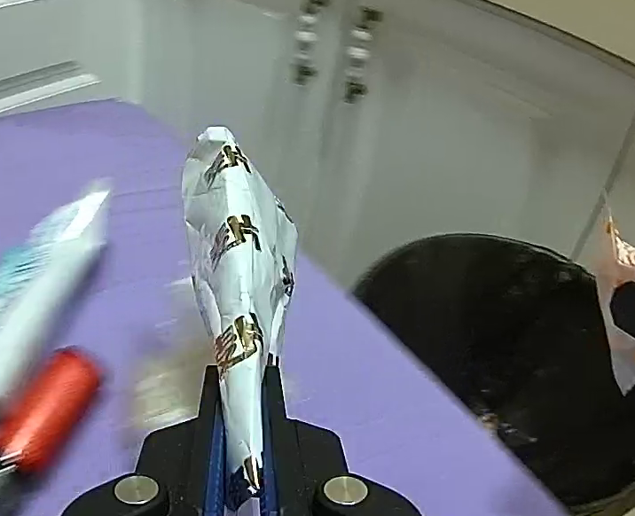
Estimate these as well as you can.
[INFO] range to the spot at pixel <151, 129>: 15.3 inches
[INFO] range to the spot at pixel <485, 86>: 21.1 inches
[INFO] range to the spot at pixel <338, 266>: 30.9 inches
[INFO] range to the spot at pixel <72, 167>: 12.9 inches
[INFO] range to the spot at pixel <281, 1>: 25.1 inches
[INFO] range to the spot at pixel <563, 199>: 21.0 inches
